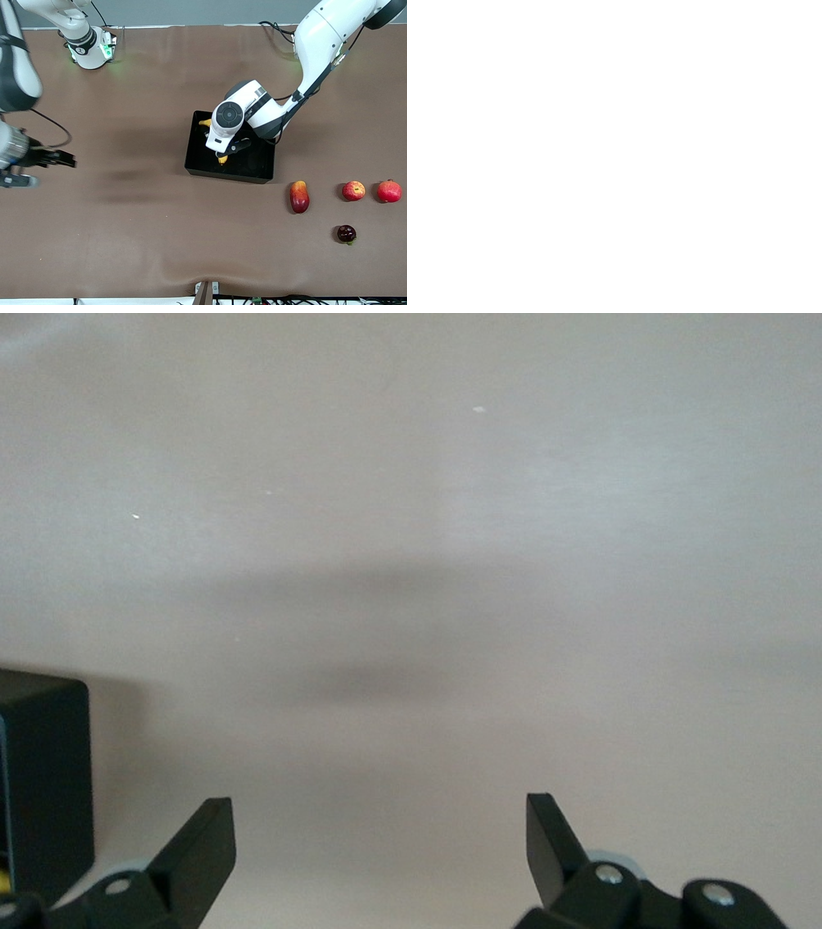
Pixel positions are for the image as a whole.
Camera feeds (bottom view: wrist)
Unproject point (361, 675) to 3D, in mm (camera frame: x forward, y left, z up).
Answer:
(469, 50, -50)

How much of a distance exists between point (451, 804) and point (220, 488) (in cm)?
37.0

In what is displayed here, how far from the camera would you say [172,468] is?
0.46 m

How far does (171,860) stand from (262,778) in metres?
0.42

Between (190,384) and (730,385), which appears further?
(190,384)

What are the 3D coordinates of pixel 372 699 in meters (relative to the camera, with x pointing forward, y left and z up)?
(0.471, 0.039, -0.072)

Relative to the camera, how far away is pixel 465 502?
0.42 m

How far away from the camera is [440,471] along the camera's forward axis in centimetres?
42.4

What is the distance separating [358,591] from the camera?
0.46 m

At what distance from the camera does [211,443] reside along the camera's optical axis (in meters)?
0.45

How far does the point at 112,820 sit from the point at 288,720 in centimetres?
25.2

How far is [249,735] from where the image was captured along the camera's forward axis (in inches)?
19.72

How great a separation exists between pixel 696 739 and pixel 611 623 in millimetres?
128

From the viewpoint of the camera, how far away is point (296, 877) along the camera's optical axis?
522 mm

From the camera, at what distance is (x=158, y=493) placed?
46.9 centimetres

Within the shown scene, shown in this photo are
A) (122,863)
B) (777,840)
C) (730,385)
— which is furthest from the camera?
(122,863)

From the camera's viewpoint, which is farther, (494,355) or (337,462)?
(337,462)
